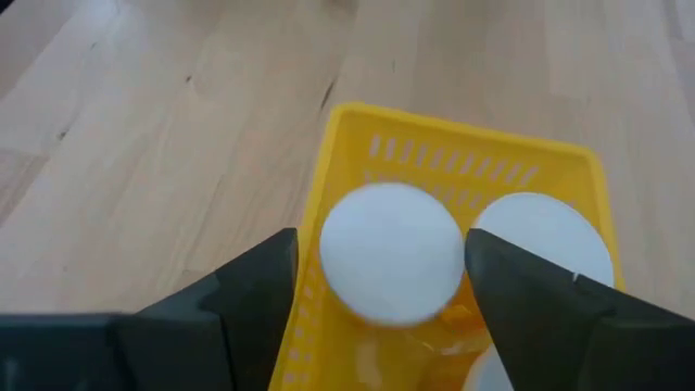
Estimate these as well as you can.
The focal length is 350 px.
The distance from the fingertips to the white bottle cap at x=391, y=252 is 0.2 inches.
